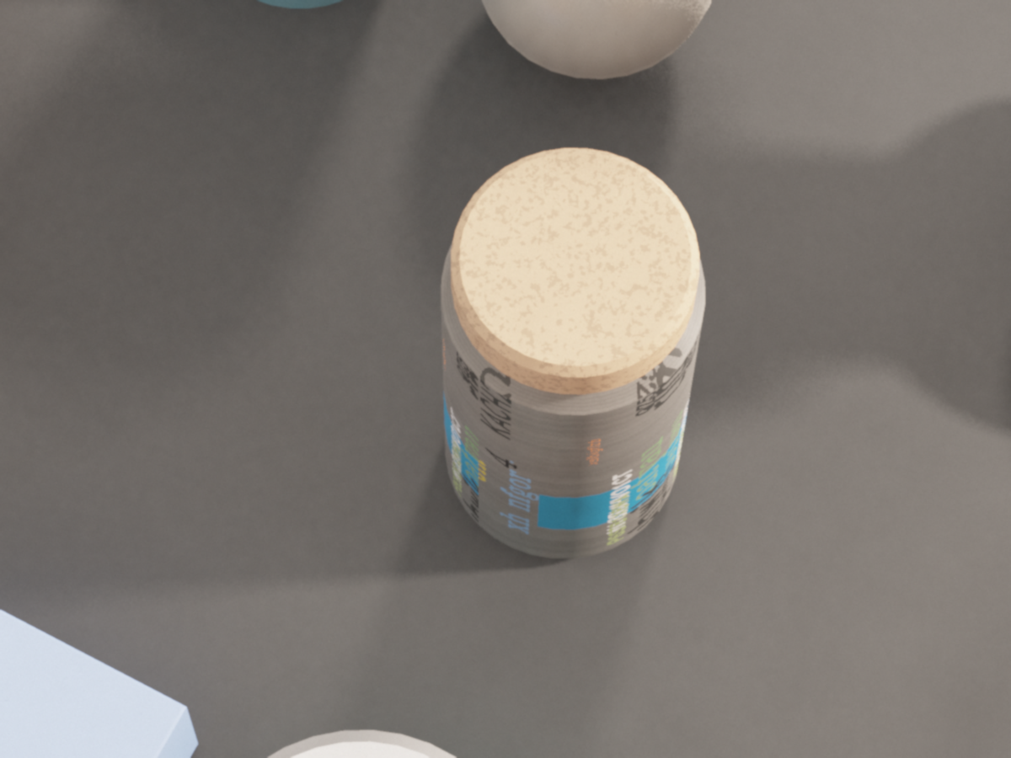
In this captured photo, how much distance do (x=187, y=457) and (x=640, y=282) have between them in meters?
0.176

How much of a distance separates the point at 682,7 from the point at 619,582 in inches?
6.02

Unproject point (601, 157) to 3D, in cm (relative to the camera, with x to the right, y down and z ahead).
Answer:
(2.2, -5.1, 76.9)

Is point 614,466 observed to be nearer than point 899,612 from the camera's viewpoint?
Yes

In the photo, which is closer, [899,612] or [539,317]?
[539,317]

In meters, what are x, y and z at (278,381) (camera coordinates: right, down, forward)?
(-0.061, 0.001, 0.892)

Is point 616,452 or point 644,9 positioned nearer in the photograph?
point 616,452

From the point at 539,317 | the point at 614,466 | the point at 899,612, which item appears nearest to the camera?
the point at 539,317

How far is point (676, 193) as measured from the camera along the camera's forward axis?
2.994ft

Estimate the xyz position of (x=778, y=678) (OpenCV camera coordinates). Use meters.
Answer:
(0.071, 0.078, 0.864)

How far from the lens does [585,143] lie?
91.8 cm

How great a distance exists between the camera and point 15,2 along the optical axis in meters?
0.932

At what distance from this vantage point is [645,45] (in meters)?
0.884

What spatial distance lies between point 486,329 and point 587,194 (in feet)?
0.133

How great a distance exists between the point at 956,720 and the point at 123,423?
23.3 centimetres

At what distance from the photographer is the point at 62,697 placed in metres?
0.822

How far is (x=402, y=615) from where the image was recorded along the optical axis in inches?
34.22

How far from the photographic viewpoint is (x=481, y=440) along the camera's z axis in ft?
2.654

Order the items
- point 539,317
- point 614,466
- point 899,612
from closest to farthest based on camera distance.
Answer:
point 539,317 < point 614,466 < point 899,612

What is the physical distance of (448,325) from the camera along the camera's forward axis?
0.774 metres

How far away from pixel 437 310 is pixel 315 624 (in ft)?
0.307

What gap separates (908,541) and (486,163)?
0.156 m

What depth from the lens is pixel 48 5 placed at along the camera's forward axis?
93.1 centimetres
